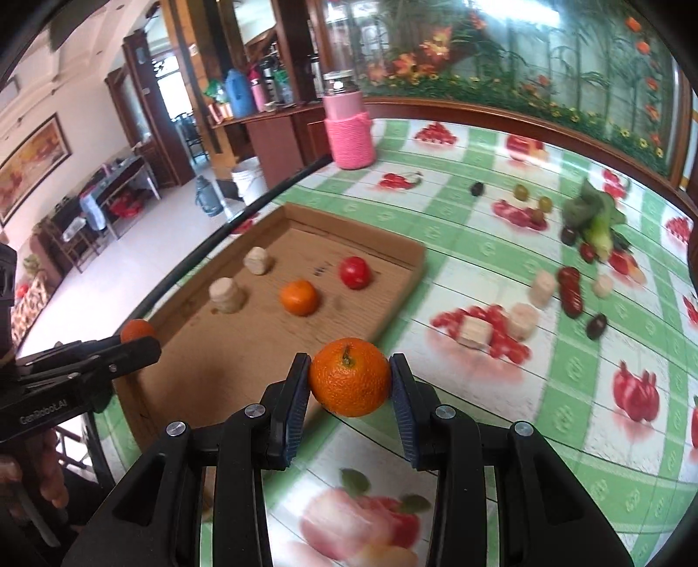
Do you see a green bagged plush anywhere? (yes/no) No
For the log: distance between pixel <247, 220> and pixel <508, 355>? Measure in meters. 0.387 meters
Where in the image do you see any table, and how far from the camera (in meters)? <480, 244>, 0.278 meters
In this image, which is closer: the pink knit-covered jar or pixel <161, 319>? Pixel <161, 319>
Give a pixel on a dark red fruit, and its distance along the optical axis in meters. <570, 286>, 0.194 meters
